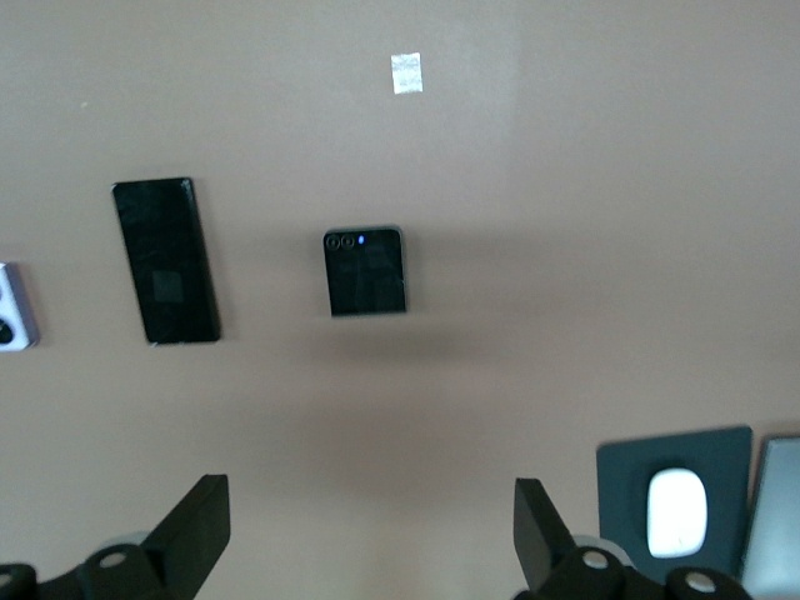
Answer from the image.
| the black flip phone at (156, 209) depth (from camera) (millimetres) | 438 |
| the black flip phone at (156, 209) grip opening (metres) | 0.075 |
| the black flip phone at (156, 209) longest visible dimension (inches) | 6.1 |
